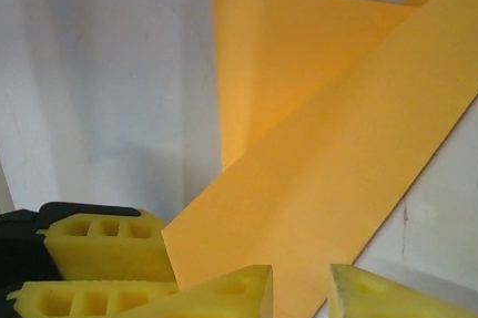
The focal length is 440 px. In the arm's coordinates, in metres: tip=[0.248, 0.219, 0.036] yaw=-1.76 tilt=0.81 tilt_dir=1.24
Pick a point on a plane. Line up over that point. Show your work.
Plane: pixel (342, 153)
Going straight down, the gripper lands at: (370, 241)
Gap right in the image ≈ -0.006 m
Gap up in the image ≈ 0.023 m
Image right, in the arm's axes = (cos(yaw), sin(yaw)) = (cos(-1.76), sin(-1.76)) = (-0.188, -0.982)
Image up, in the arm's axes = (-sin(yaw), cos(yaw)) = (0.982, -0.188)
Move = gap right × image right + gap up × image up = -0.006 × (-0.188, -0.982) + 0.023 × (0.982, -0.188) = (0.024, 0.002) m
Goal = tip + move = (0.248, 0.219) + (0.024, 0.002) = (0.272, 0.221) m
Length of the move = √(0.024² + 0.002²) = 0.024 m
Lined up to begin with (within 0.02 m)? 0.024 ≥ 0.02, so no
